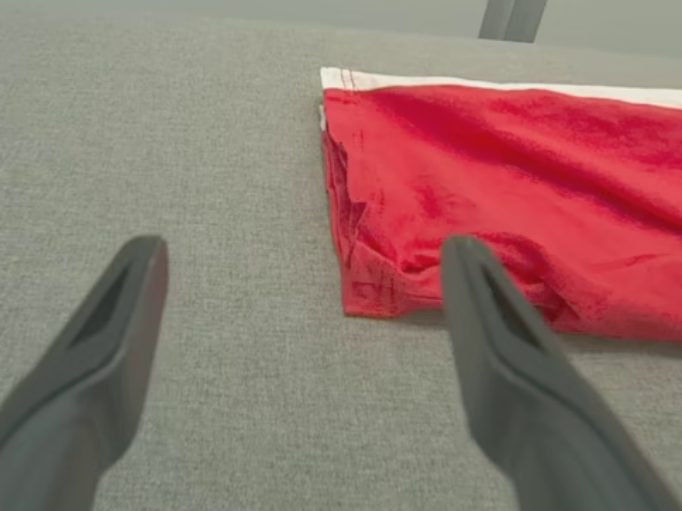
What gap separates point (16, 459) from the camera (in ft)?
0.22

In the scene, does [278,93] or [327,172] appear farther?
[278,93]

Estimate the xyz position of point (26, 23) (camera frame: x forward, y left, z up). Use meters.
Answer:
(0.448, 0.217, 0.161)

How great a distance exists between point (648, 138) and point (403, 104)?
11.7cm

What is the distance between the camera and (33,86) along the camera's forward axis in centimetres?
36.6

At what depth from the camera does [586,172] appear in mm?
316

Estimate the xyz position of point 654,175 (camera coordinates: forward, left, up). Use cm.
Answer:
(32.9, -14.4, 3.7)

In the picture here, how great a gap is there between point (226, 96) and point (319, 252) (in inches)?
5.52

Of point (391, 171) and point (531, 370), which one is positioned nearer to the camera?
point (531, 370)

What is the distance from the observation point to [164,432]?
0.717ft

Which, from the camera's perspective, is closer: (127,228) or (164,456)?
(164,456)

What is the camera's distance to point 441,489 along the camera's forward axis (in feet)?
0.73

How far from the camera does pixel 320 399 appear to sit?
238 mm

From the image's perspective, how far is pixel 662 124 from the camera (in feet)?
1.10

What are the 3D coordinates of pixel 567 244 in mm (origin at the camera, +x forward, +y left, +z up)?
(282, -89, 5)

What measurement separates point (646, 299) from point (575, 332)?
0.096ft

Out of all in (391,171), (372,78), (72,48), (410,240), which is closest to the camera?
(410,240)

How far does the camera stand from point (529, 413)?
0.08 meters

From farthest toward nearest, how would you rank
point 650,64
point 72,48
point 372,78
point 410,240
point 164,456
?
1. point 650,64
2. point 72,48
3. point 372,78
4. point 410,240
5. point 164,456

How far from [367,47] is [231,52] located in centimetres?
10.2

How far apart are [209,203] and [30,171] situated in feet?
0.28

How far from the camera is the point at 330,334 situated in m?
0.26

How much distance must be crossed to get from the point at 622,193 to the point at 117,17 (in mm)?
357
